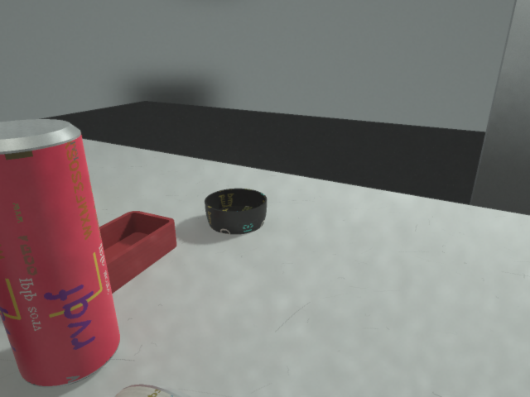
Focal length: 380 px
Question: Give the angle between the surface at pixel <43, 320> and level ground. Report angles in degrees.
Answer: About 90°

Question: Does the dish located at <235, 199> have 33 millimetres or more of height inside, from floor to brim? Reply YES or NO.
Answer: NO

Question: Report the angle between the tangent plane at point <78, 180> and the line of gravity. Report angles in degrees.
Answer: About 0°

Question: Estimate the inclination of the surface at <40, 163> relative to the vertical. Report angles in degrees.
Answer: About 0°

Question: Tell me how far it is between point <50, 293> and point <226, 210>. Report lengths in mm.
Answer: About 231 millimetres

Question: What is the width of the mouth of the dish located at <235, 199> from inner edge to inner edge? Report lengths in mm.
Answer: About 59 millimetres

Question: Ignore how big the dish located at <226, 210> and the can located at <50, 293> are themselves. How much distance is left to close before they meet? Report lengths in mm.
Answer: About 139 millimetres

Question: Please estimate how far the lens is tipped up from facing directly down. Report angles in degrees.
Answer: About 68°

